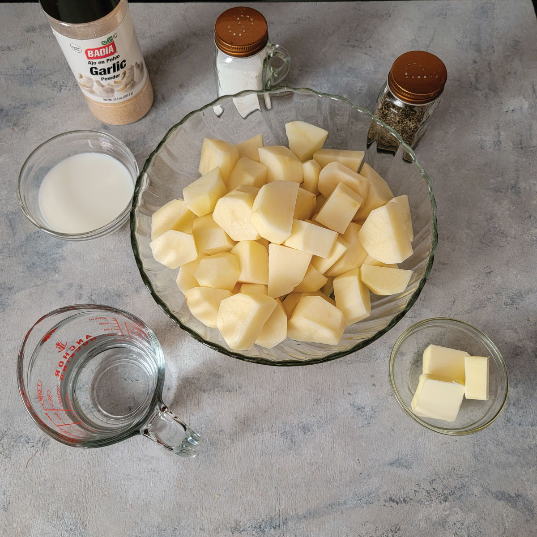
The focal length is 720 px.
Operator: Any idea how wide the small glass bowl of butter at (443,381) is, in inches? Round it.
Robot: 4 in
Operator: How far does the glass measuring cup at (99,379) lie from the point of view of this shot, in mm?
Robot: 591 mm
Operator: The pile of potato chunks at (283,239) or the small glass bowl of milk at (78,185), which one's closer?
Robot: the pile of potato chunks
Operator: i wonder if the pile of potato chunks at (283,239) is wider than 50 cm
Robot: no
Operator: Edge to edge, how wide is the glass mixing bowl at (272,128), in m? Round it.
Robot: 0.24 m
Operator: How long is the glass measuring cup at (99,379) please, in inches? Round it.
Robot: 7 in
